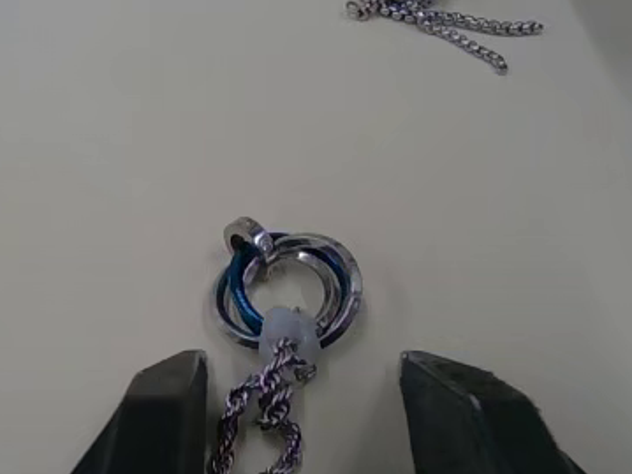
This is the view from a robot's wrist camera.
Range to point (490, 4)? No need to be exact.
Roughly 17 centimetres from the viewpoint.
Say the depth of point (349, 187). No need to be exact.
Looks like 13 centimetres.
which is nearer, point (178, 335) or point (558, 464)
The nearer one is point (558, 464).
